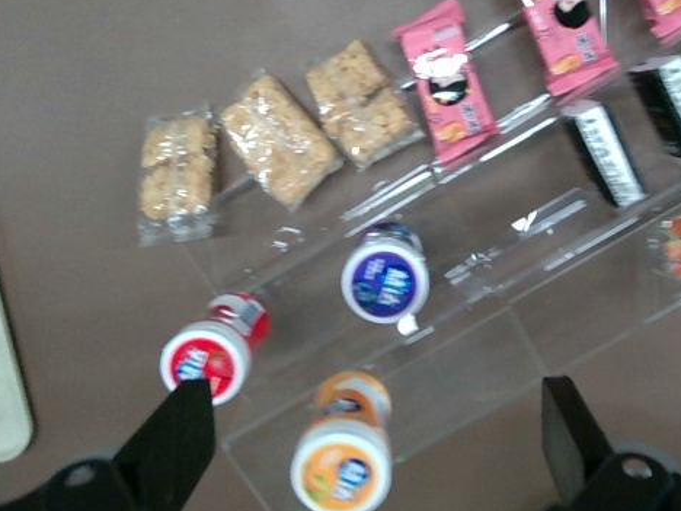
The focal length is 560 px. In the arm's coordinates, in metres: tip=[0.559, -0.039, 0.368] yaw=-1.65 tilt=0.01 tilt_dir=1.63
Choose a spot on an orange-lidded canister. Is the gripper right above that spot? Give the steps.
Orange-lidded canister: pixel (338, 465)
Going straight down, the gripper lands at: (414, 195)
Error right in the picture ≈ -0.041 m
Error up in the picture ≈ -0.122 m
Picture right, in the arm's axes = (cos(yaw), sin(yaw)) = (cos(-1.65), sin(-1.65)) = (-0.079, -0.997)
Picture up, in the arm's axes = (-sin(yaw), cos(yaw)) = (0.997, -0.079)
Move = error right × picture right + error up × picture up = -0.041 × (-0.079, -0.997) + (-0.122) × (0.997, -0.079) = (-0.118, 0.051) m
Goal = tip + move = (0.559, -0.039) + (-0.118, 0.051) = (0.441, 0.012) m
Length of the move = √((-0.118)² + 0.051²) = 0.129 m
Lined up (within 0.02 m)? 0.129 ≥ 0.02, so no
